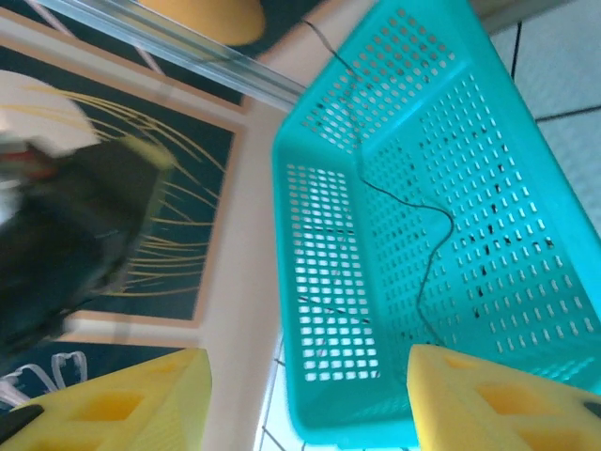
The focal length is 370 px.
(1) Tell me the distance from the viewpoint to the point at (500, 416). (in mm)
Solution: 60 mm
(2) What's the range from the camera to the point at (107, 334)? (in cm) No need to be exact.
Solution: 52 cm
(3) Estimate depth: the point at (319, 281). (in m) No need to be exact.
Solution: 0.39 m
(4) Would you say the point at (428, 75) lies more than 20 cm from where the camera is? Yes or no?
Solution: yes
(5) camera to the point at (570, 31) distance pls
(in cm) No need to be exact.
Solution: 29 cm
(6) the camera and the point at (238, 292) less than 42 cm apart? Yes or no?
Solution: no
